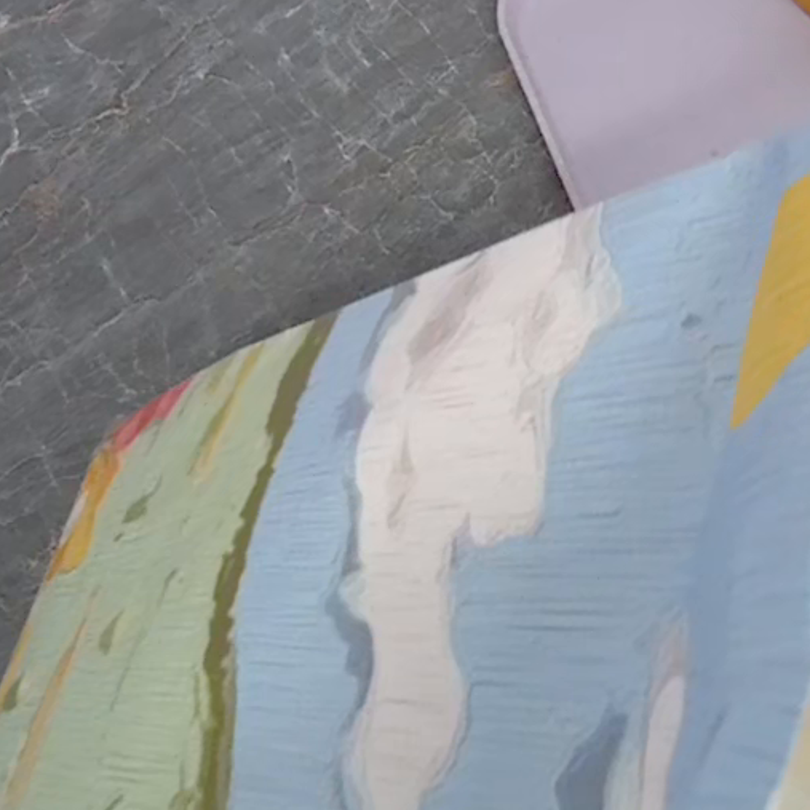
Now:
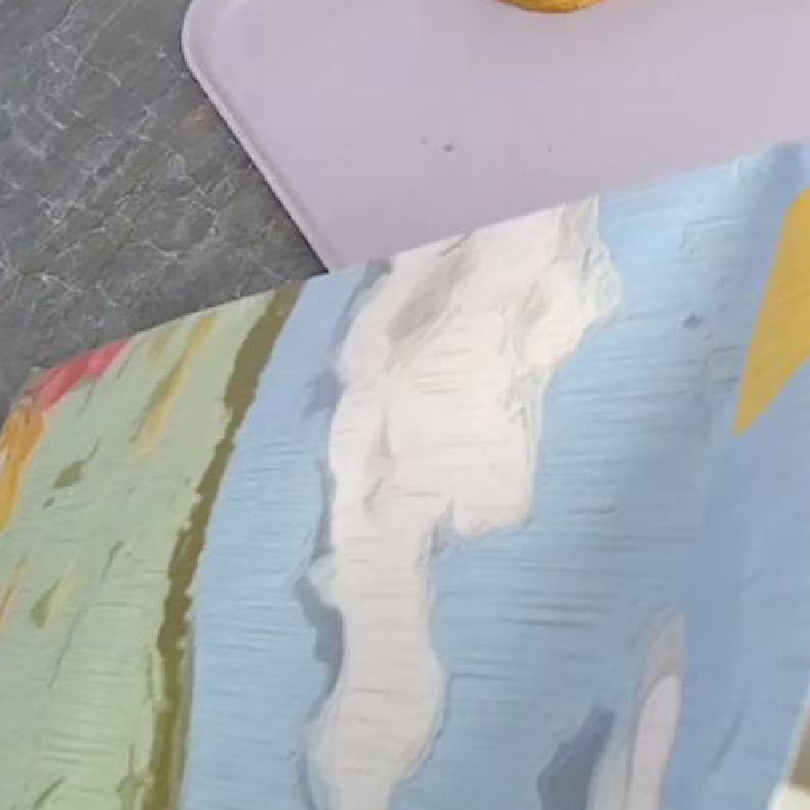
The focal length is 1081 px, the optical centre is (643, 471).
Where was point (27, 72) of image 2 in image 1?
[343, 3]
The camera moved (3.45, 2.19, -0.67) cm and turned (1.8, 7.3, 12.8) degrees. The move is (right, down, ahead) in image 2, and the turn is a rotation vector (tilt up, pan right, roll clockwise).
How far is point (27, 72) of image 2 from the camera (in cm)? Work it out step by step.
In image 1: (343, 3)
Lens distortion: small, but non-square pixels can throw off triangulation
Estimated depth ~ 43.2 cm
